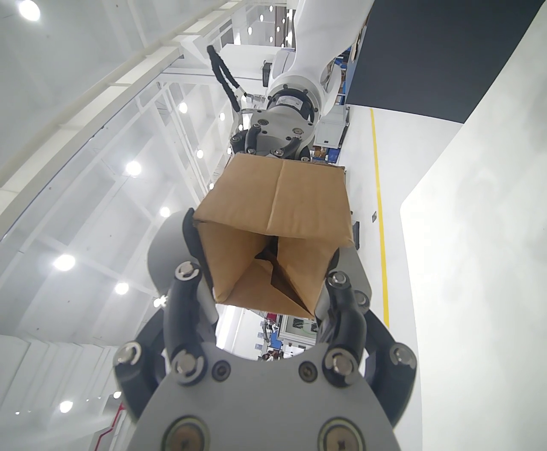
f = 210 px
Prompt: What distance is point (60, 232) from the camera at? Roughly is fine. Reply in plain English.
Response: It's roughly 121 inches from the lens.

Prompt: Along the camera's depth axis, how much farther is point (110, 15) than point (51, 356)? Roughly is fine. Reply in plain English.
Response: It's 23 inches deeper.

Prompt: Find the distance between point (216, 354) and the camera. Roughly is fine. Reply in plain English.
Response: Roughly 3 inches.

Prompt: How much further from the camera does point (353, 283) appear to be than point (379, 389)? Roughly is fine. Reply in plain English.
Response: That's about 1 inch.

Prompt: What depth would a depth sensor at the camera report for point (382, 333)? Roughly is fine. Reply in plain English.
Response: Point (382, 333) sits about 3 inches away.

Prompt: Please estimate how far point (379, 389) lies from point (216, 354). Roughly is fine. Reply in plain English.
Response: approx 2 inches

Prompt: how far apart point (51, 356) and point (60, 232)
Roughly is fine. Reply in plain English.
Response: roughly 76 inches

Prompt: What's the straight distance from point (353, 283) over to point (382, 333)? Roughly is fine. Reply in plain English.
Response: I'd say 1 inch.

